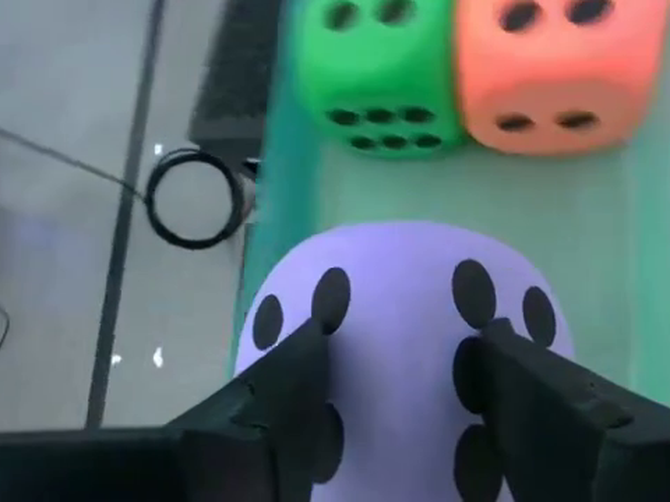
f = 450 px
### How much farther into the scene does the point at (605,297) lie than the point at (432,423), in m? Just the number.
0.115

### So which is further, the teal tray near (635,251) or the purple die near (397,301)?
teal tray

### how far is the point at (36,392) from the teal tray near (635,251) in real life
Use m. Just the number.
1.864

